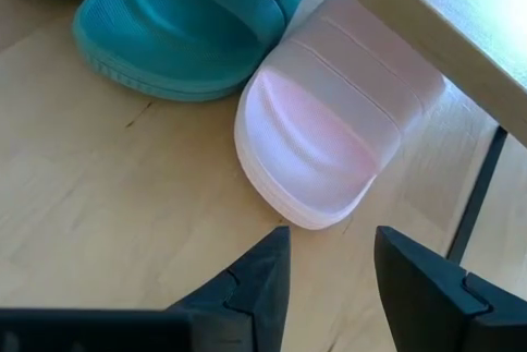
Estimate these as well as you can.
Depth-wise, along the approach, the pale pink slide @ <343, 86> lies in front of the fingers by 10.9 centimetres.
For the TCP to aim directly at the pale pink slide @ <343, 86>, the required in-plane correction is 1.9 centimetres to the right and 3.8 centimetres up.
